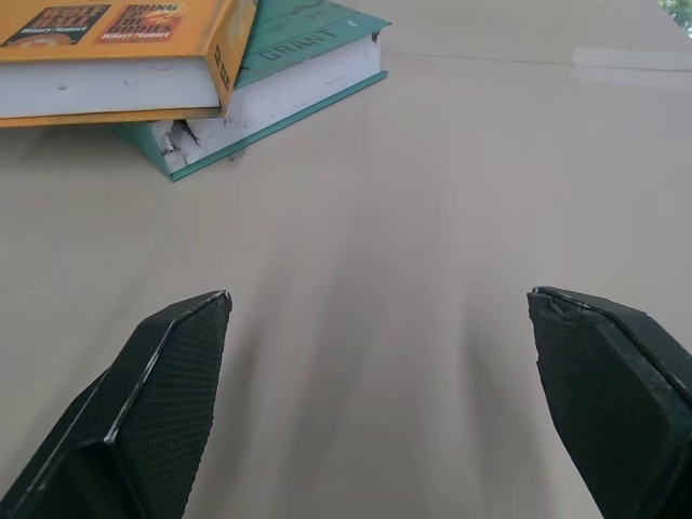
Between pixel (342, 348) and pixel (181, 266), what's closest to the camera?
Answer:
Pixel (342, 348)
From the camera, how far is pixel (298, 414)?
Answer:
13.0 cm
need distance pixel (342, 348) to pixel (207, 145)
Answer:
13.8 cm
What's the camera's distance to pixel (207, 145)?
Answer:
22.3 cm
